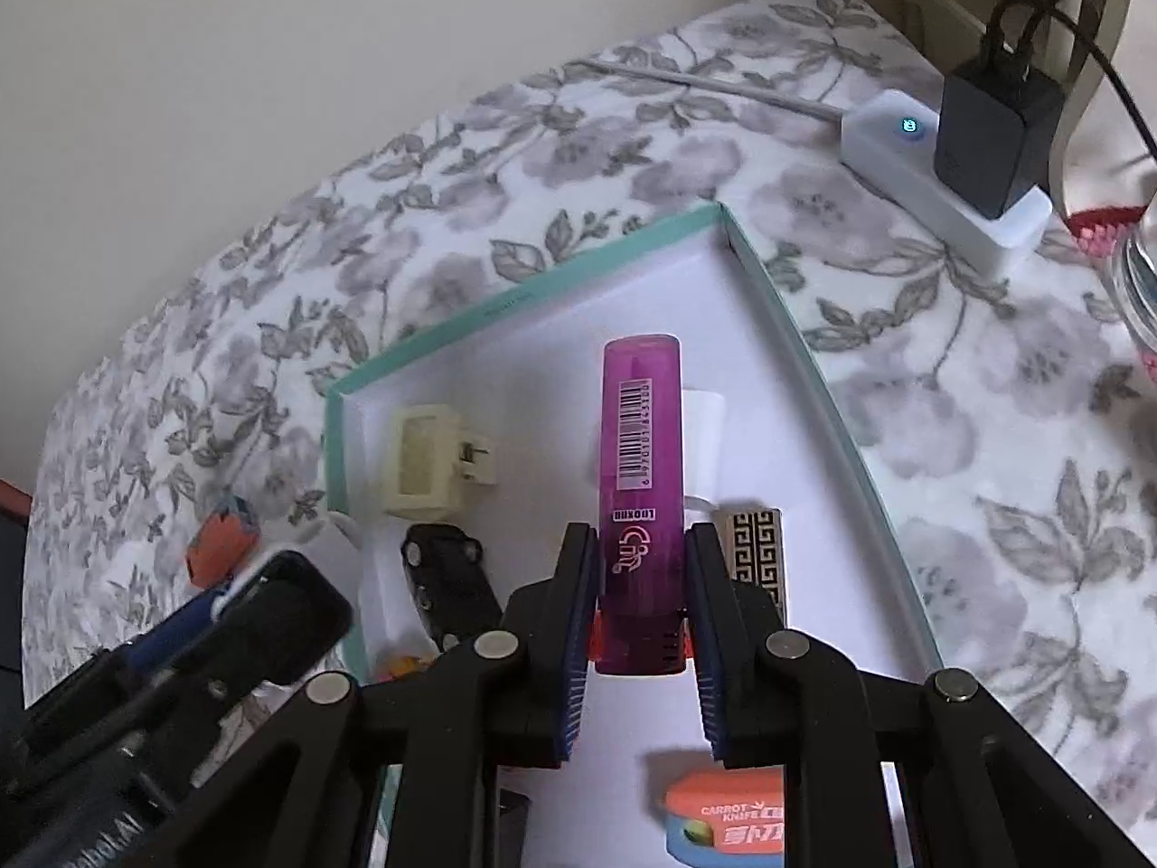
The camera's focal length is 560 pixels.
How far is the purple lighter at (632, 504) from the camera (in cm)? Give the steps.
True size ≈ 1.8 cm
Edges: (600, 504), (683, 505)
Size in the image = √((683 - 600)² + (505 - 504)²) = 83 px
Distance from the camera = focal length × true size / size in the image = 560 × 1.8 / 83 = 12.1 cm
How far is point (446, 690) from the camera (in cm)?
6.6
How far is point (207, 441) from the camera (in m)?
0.34
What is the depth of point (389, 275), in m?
0.34
